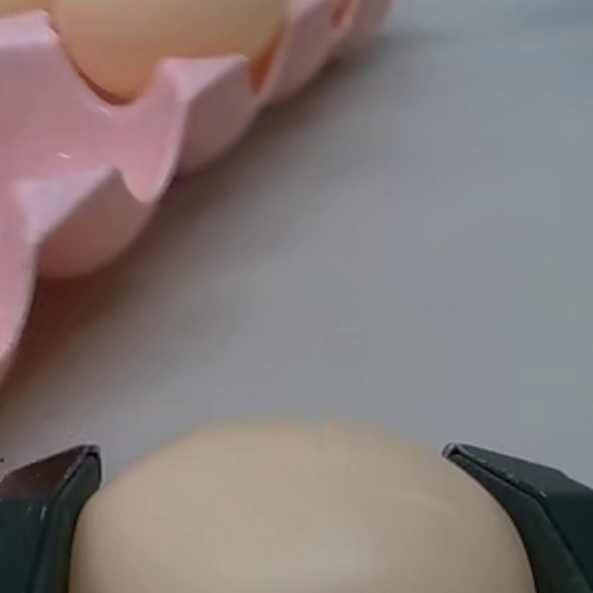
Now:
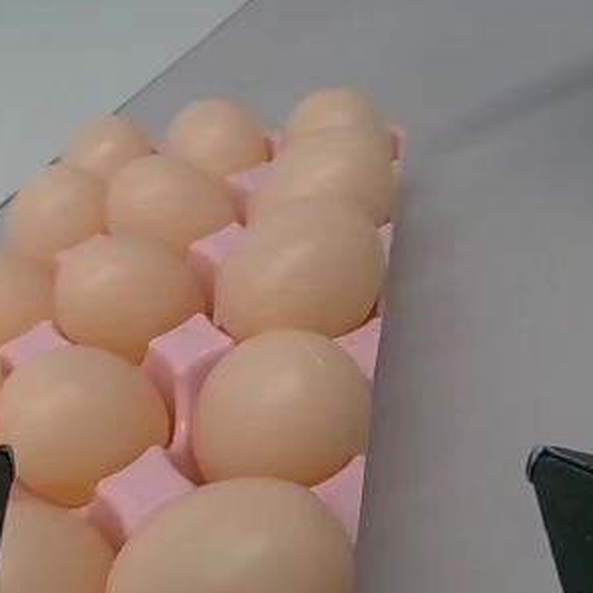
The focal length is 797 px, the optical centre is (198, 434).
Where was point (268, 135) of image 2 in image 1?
out of view
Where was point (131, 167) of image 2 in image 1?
out of view
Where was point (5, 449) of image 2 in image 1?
on the gripper
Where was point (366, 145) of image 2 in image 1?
out of view
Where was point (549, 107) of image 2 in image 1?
out of view
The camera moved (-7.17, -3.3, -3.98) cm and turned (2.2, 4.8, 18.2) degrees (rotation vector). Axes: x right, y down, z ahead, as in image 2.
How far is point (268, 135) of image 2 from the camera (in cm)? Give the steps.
Match in image 1: out of view, so can't triangulate
Depth by eye ≈ 28.8 cm
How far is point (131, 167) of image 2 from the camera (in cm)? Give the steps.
Match in image 1: out of view, so can't triangulate
Depth by eye ≈ 25.0 cm
